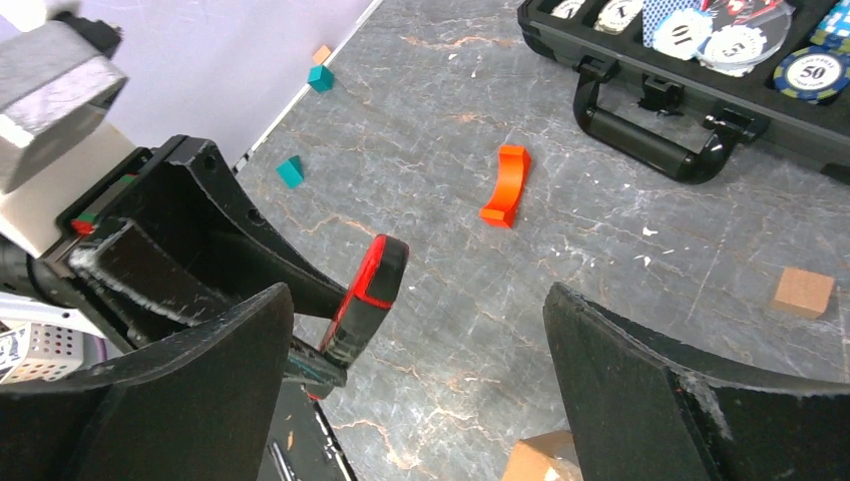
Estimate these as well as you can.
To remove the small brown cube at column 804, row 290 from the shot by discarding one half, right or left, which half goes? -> right
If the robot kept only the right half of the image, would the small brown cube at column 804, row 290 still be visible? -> yes
